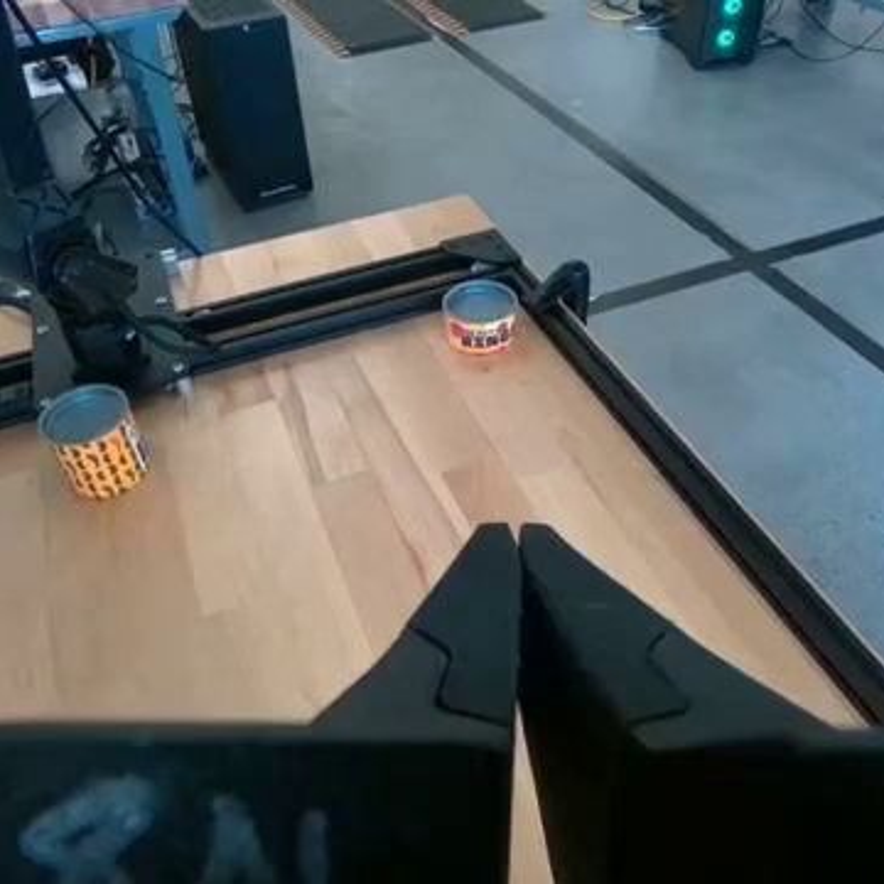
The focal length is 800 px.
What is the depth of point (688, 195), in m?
2.620
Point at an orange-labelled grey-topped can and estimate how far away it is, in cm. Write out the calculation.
Position in the image: (92, 443)
Endpoints: (74, 386), (109, 496)
Span in pixels = √((109 - 74)² + (496 - 386)²) = 115 px
True span ≈ 8.7 cm
Depth = focal length · true span / span in pixels = 800 · 8.7 / 115 = 60.5 cm
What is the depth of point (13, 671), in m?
0.494
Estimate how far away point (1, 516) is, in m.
0.588
